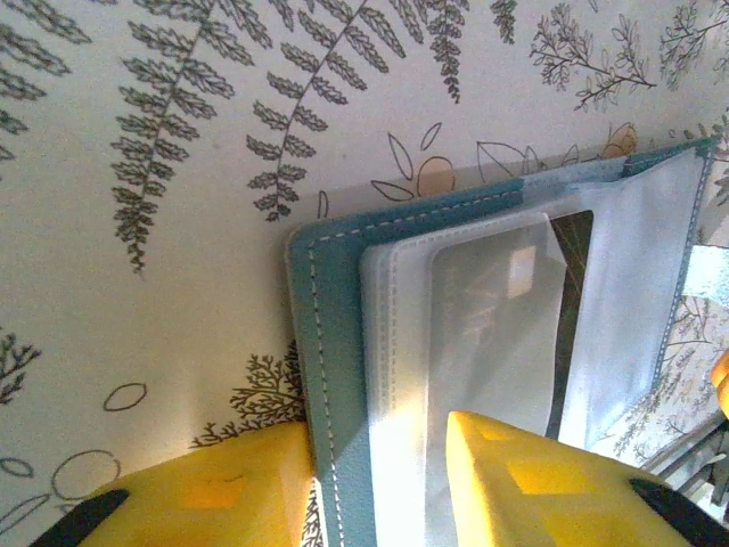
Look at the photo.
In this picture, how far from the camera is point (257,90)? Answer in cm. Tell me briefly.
Roughly 6.8 centimeters from the viewpoint.
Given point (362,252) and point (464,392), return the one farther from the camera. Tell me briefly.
Point (464,392) is further away.
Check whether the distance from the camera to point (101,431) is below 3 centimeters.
no
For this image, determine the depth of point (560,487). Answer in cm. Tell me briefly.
Approximately 7.1 centimeters.
